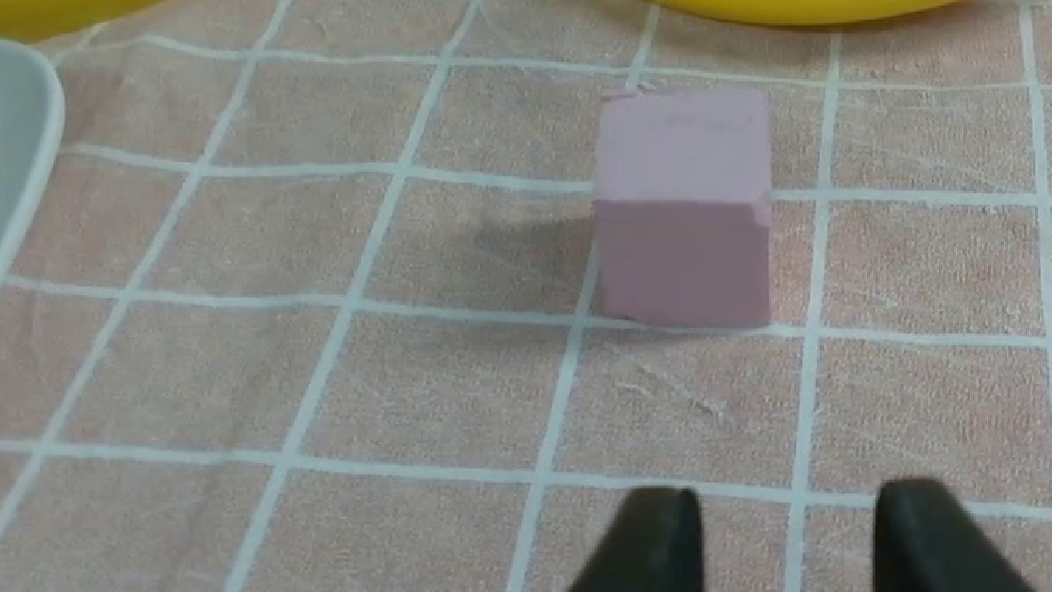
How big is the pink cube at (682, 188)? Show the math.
True size ~ 4.8 cm
Edge pixels: (682, 92), (682, 327)
Apparent size = 327 - 92 = 235 px
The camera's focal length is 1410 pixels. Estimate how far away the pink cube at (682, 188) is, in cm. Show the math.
Depth = focal length * true size / apparent size = 1410 * 4.8 / 235 = 28.8 cm
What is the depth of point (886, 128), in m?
0.331
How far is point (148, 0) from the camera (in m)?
0.374
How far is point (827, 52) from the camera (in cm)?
35.3
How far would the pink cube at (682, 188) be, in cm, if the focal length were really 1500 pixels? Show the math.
Depth = focal length * true size / apparent size = 1500 * 4.8 / 235 = 30.6 cm
